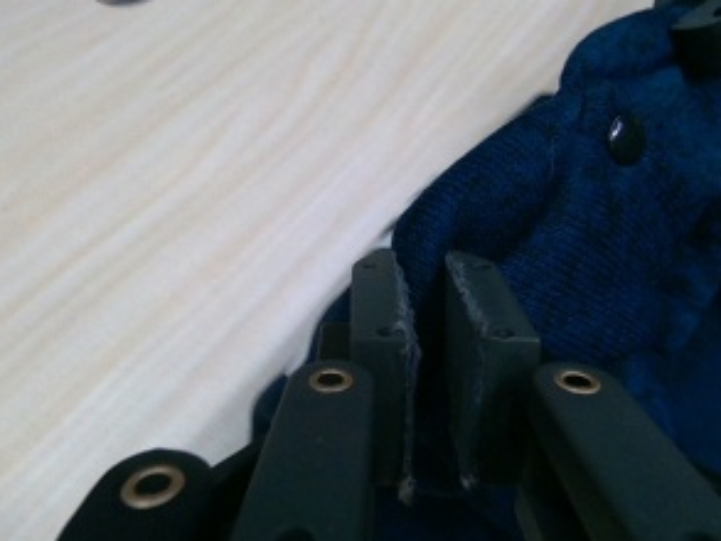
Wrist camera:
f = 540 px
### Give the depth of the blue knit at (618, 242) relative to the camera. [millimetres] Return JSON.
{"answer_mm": 111}

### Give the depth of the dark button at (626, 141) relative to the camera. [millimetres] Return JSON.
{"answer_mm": 123}

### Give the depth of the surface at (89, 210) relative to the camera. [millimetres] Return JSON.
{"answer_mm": 250}

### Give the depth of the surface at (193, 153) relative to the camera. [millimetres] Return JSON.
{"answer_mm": 267}

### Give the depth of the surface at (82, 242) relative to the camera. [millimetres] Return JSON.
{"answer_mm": 241}

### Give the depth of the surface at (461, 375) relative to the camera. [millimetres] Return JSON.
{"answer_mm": 84}

